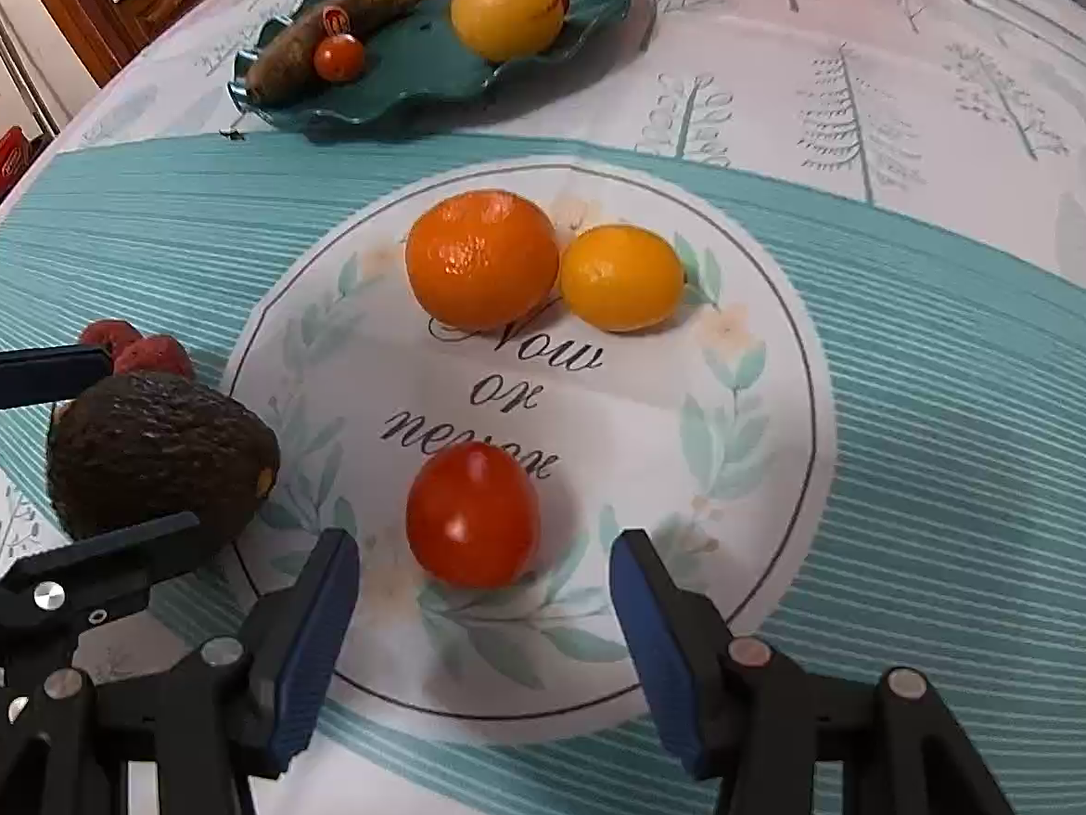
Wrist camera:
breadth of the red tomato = 0.03 m
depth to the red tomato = 0.13 m
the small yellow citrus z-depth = 0.15 m
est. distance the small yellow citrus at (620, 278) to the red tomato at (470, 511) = 0.08 m
